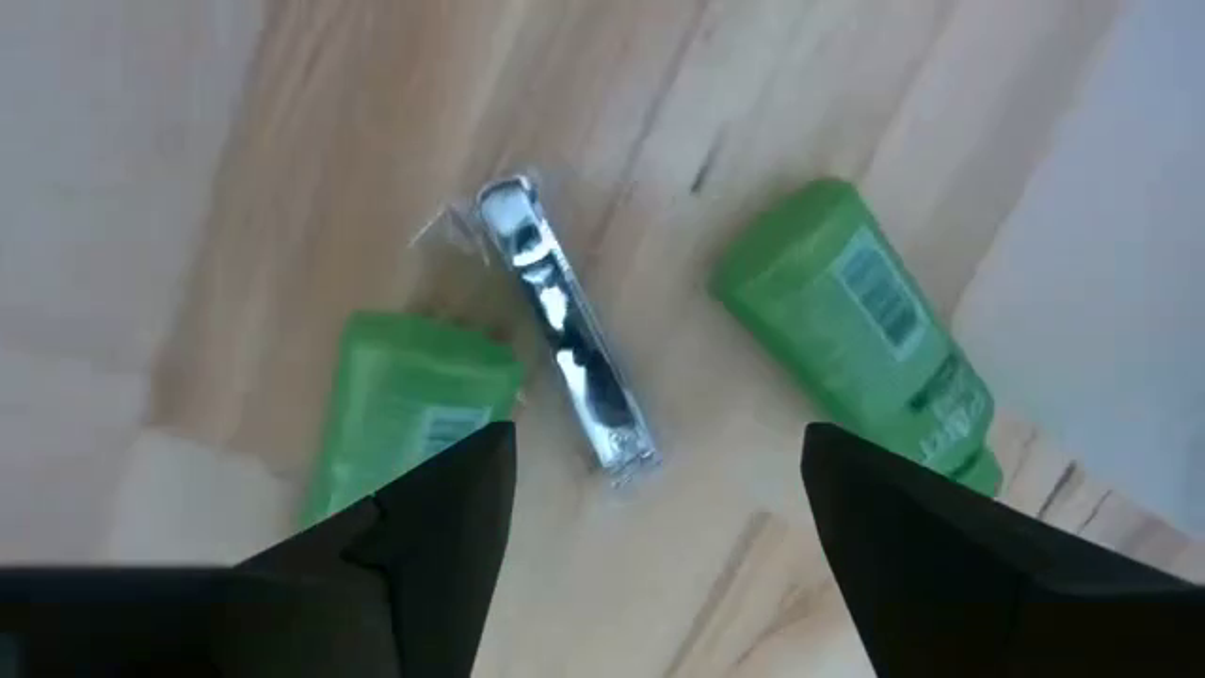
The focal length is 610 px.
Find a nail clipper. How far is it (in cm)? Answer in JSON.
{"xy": [562, 353], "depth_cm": 13.8}
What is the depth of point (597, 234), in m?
0.142
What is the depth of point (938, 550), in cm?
6.9
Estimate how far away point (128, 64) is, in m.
0.114
